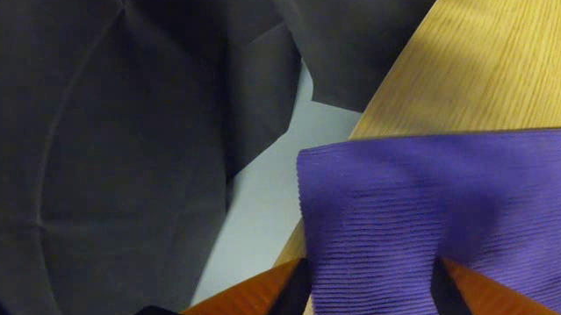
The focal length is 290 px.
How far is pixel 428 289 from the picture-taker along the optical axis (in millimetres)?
113

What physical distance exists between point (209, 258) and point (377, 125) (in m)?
0.875

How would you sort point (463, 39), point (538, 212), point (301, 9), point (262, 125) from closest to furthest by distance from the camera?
point (538, 212) → point (463, 39) → point (301, 9) → point (262, 125)

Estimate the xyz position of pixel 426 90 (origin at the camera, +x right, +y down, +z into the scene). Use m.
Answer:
(0.074, -0.041, 0.129)

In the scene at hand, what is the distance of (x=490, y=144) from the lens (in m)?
0.113

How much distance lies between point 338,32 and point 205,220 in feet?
1.981

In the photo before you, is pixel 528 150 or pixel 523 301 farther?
pixel 528 150

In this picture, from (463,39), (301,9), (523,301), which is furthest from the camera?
(301,9)

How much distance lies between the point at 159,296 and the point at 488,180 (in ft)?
2.539

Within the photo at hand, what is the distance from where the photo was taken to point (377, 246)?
0.123m

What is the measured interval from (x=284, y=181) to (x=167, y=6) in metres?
0.607

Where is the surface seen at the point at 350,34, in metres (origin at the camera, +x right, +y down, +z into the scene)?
(0.124, -0.280, 0.500)

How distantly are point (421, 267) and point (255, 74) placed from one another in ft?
1.952

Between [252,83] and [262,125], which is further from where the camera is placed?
[262,125]

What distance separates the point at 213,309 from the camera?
0.094 m

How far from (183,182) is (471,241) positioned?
1.751 ft

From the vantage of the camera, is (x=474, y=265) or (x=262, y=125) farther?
(x=262, y=125)

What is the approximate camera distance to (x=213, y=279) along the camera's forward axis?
865mm

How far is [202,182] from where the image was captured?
62.7 cm

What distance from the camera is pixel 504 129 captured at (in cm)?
11.4

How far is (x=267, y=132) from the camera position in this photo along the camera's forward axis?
2.536ft

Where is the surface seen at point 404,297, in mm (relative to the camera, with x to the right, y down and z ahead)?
(56, 82, 115)

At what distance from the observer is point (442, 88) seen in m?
0.126
